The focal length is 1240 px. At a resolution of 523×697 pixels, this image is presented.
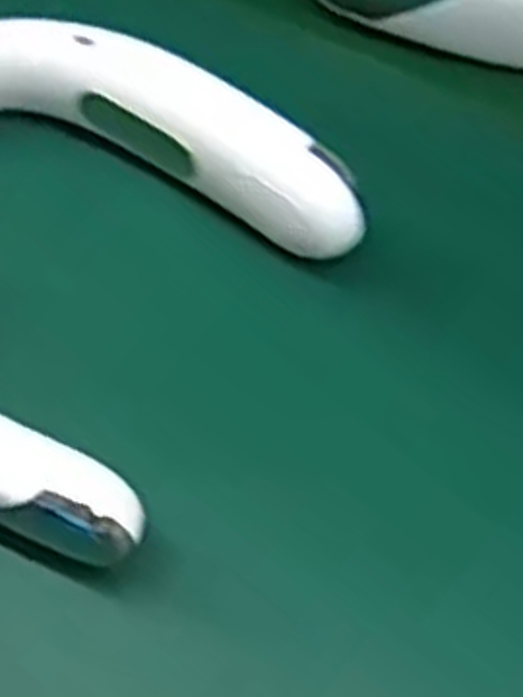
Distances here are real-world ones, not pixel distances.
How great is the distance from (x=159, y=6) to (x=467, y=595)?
31.9cm

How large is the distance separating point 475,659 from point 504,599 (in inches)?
1.12

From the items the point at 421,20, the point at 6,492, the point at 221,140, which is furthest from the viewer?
the point at 421,20

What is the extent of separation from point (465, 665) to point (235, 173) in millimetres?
228

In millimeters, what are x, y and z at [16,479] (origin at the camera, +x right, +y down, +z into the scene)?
(-85, 45, 428)

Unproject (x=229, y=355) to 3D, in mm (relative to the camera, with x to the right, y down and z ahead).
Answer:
(-14, 3, 541)

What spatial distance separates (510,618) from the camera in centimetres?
52.0

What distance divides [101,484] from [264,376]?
12.7 centimetres

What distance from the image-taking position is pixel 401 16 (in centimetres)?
58.2

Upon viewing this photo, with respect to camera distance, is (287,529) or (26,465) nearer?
(26,465)

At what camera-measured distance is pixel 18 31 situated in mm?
514

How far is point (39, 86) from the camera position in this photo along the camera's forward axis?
0.517 meters

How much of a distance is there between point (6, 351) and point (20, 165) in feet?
0.259

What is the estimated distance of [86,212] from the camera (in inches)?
21.08

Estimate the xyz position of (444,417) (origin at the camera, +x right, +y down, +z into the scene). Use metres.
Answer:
(0.079, 0.030, 0.534)

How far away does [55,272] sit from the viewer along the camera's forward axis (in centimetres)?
53.6

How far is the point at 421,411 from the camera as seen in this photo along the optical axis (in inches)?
21.08

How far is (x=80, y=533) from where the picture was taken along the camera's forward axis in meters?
0.429

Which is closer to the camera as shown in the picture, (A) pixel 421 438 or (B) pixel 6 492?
(B) pixel 6 492

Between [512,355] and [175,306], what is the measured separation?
147 millimetres

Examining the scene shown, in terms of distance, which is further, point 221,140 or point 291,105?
point 291,105

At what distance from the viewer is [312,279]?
543 mm

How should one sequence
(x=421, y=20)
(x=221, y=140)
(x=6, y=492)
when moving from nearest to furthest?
(x=6, y=492)
(x=221, y=140)
(x=421, y=20)
